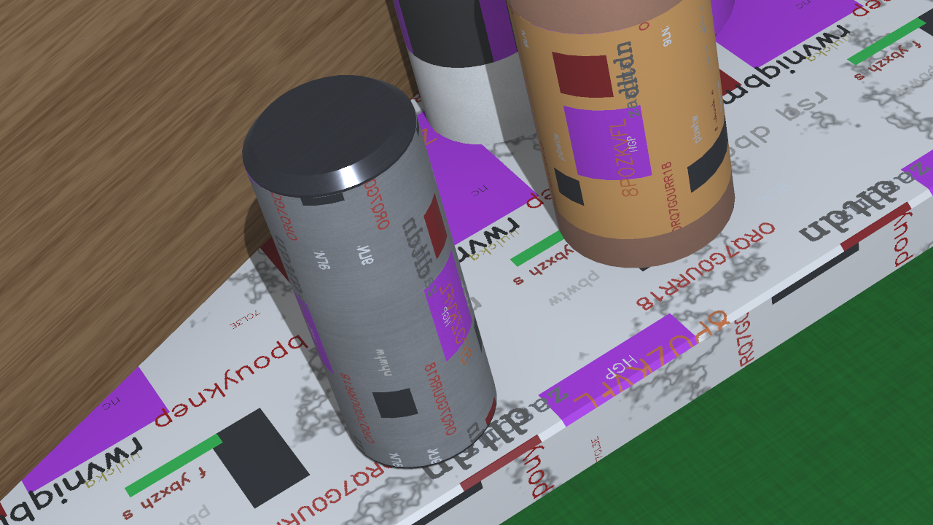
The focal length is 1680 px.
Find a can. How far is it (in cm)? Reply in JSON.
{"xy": [373, 267], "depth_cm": 49.8}
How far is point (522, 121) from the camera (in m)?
0.68
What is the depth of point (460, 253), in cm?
63.9
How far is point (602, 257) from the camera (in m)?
0.62
